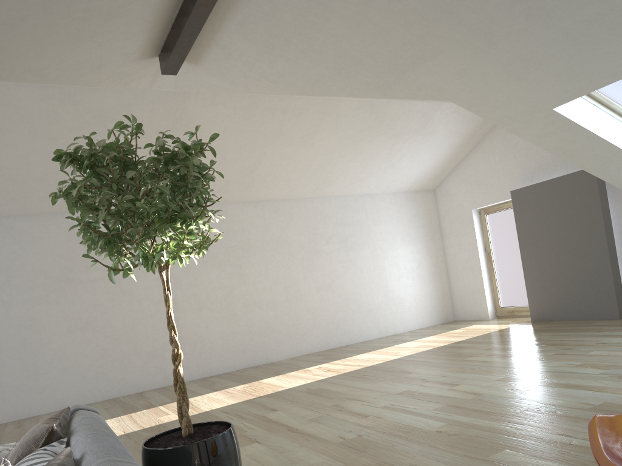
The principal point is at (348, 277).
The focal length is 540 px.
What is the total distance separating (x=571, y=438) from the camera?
324 centimetres

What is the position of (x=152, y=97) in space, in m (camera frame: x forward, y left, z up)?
(6.34, 2.31, 2.12)

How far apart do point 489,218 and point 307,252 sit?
141 inches

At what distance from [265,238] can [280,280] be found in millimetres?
775

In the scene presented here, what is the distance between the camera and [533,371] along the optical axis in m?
5.25

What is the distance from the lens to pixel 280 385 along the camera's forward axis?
6703 millimetres

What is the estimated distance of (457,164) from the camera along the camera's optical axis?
10.6m

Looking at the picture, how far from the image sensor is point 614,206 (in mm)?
7938

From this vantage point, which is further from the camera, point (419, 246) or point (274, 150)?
point (419, 246)

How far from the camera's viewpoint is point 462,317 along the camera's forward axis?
11.1m

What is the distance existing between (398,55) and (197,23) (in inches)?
68.4

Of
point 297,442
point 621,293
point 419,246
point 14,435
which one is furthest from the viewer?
point 419,246

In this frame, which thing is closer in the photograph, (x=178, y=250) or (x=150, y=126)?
(x=178, y=250)

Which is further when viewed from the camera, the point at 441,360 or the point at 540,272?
the point at 540,272

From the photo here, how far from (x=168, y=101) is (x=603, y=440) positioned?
6094 mm

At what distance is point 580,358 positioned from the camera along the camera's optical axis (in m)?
5.50

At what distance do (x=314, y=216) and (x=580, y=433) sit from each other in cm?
713

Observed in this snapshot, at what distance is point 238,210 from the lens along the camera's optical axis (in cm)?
909

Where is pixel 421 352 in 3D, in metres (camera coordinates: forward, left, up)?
(7.57, -1.02, -1.06)

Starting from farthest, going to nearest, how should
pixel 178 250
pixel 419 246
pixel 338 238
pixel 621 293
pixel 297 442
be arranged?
1. pixel 419 246
2. pixel 338 238
3. pixel 621 293
4. pixel 297 442
5. pixel 178 250

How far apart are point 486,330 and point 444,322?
7.39 ft

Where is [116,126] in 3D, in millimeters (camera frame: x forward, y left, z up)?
(2456, 1054, 689)

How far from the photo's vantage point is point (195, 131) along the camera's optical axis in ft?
8.12
